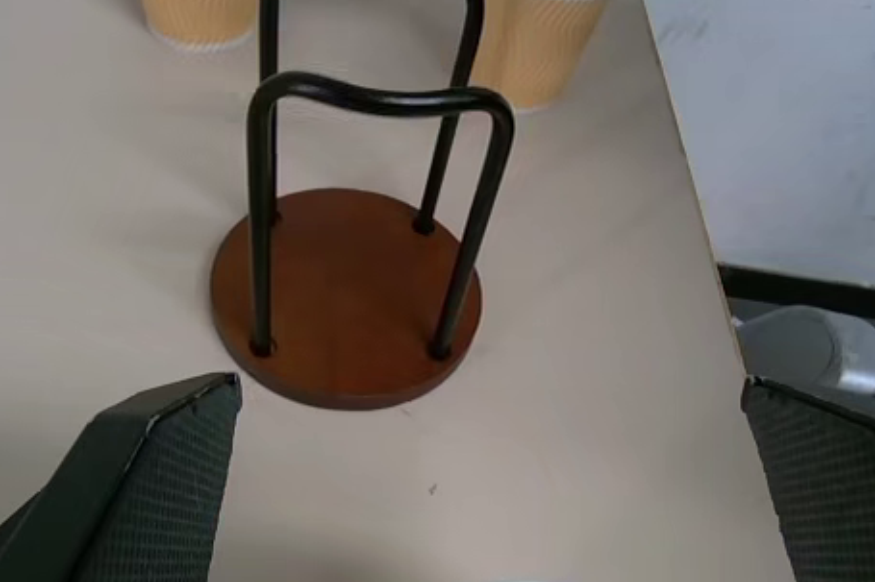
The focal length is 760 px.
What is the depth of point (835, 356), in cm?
45.8
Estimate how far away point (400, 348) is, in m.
0.281
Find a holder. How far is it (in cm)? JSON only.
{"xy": [360, 269], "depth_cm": 30.0}
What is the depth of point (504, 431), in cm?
27.8
